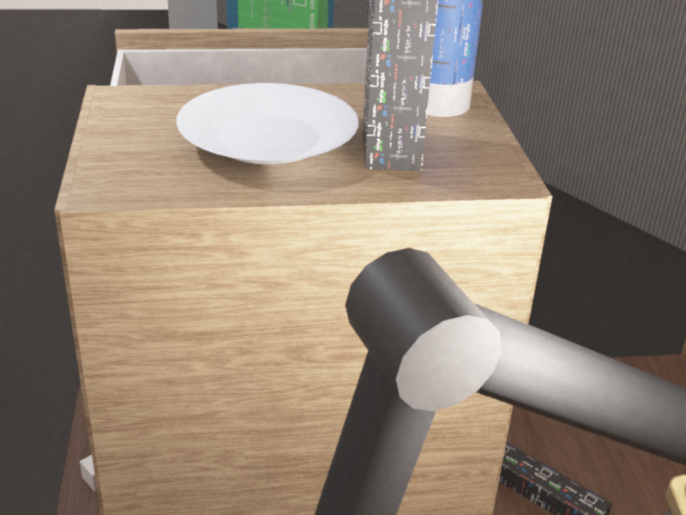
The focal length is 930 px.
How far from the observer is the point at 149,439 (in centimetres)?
105.6

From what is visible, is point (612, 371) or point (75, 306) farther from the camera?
point (75, 306)

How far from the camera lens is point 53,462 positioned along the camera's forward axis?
244.3cm

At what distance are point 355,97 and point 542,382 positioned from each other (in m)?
0.487

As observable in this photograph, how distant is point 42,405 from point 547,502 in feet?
5.532

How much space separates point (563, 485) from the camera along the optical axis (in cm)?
140.0

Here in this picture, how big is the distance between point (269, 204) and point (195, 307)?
0.465 ft

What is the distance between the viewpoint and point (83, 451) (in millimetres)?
1469

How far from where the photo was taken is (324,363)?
3.367ft

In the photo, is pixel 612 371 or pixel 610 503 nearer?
pixel 612 371

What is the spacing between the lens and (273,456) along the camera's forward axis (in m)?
1.095

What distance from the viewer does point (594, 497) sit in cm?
138.2

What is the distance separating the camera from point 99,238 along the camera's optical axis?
904 millimetres

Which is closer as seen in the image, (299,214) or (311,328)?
(299,214)

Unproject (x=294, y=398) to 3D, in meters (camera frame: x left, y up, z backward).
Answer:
(0.055, -0.160, -1.049)

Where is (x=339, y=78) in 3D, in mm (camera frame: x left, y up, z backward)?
(6, 270, -1398)

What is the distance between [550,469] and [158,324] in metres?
0.732

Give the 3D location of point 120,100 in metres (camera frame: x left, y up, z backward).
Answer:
(0.264, 0.186, -1.101)

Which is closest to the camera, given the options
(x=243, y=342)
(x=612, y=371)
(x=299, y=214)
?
(x=612, y=371)

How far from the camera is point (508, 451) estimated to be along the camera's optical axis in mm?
1456

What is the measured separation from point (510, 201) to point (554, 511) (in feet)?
2.129

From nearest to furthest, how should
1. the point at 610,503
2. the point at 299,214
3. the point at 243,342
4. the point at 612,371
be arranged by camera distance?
1. the point at 612,371
2. the point at 299,214
3. the point at 243,342
4. the point at 610,503

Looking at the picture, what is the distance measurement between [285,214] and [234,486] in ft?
1.253
